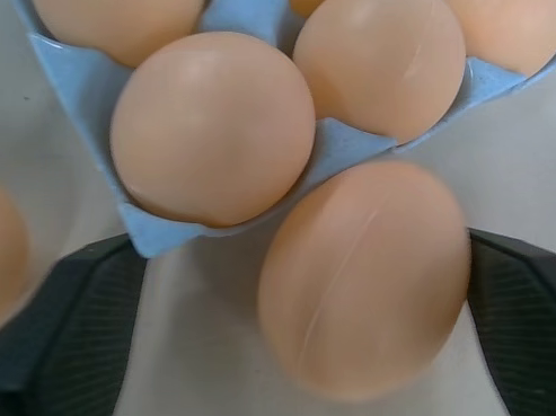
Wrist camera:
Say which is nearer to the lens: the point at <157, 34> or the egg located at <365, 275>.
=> the egg located at <365, 275>
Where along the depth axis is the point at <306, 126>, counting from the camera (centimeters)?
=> 8.7 centimeters
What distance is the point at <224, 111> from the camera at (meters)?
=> 0.079 meters
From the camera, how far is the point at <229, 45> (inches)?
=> 3.3 inches
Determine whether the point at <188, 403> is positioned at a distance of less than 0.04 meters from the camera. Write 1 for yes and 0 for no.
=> 0
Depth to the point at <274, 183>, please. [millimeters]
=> 84 millimeters
